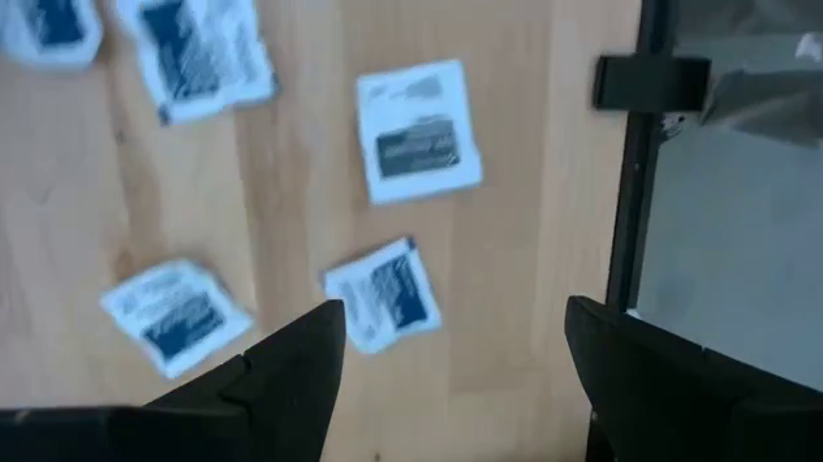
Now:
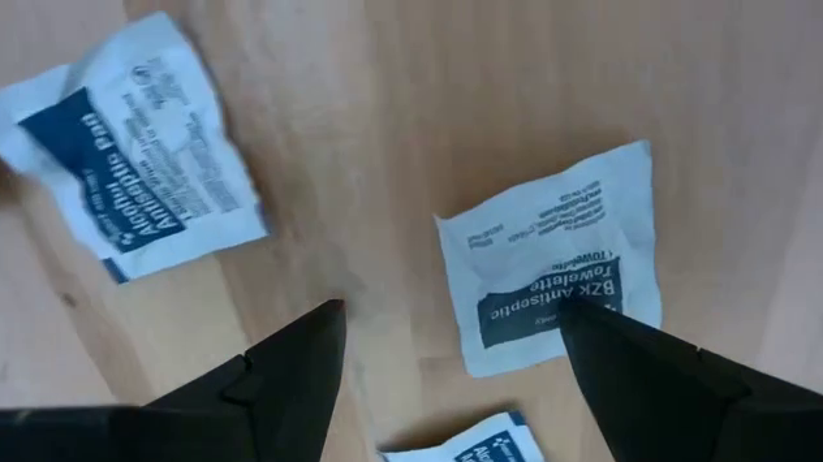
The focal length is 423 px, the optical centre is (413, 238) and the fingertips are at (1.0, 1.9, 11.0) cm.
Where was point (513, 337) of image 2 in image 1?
[399, 172]
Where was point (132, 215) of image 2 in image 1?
[187, 76]
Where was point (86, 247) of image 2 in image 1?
[150, 95]
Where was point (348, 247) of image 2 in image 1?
[315, 111]
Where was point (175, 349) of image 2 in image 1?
[189, 183]
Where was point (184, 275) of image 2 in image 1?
[209, 125]
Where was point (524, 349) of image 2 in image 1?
[406, 181]
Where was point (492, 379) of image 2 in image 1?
[390, 208]
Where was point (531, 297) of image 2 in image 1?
[409, 142]
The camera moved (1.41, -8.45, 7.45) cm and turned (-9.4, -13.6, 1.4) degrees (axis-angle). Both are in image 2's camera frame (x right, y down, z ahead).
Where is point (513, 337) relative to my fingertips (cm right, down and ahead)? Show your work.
In image 1: (399, 172)
Lens distortion: small
With the camera's turn undone = (399, 172) rotated by (9.4, 13.6, -1.4) degrees = (500, 95)
Disparity in y = 95 - 337 = -242 px
Pixels from centre = 95 - 238 = -143 px
Depth = (focal length · move down - pixels from centre · move ahead) / disparity = (423 · (-8.45) - (-143) · 7.45) / (-242) = (-3574.35 - (-1065.35)) / (-242) = -2509 / (-242) = 10.4 cm
Right of the camera = (x - centre x) · depth / focal length = (513 - 413) · 10.4 / 423 = 2.5 cm
Down from the camera = (y - centre y) · depth / focal length = (337 - 238) · 10.4 / 423 = 2.4 cm
From the fingertips = (right, down, depth) - fingertips = (2.5, 2.4, 10.4) - (1.0, 1.9, 11.0) = (1.5, 0.5, -0.6) cm
Would the fingertips close on that exact spot? yes
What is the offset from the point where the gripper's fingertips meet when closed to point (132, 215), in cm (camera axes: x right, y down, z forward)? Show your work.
In image 1: (187, 76)
Lens distortion: small
With the camera's turn undone = (187, 76) rotated by (9.4, 13.6, -1.4) degrees = (288, 15)
Disparity in y = 15 - 215 = -200 px
Pixels from centre = 15 - 238 = -223 px
Depth = (focal length · move down - pixels from centre · move ahead) / disparity = (423 · (-8.45) - (-223) · 7.45) / (-200) = (-3574.35 - (-1661.35)) / (-200) = -1913 / (-200) = 9.6 cm
Right of the camera = (x - centre x) · depth / focal length = (132 - 413) · 9.6 / 423 = -6.4 cm
Down from the camera = (y - centre y) · depth / focal length = (215 - 238) · 9.6 / 423 = -0.5 cm
From the fingertips = (right, down, depth) - fingertips = (-6.4, -0.5, 9.6) - (1.0, 1.9, 11.0) = (-7.4, -2.4, -1.4) cm
Would the fingertips close on that exact spot? no
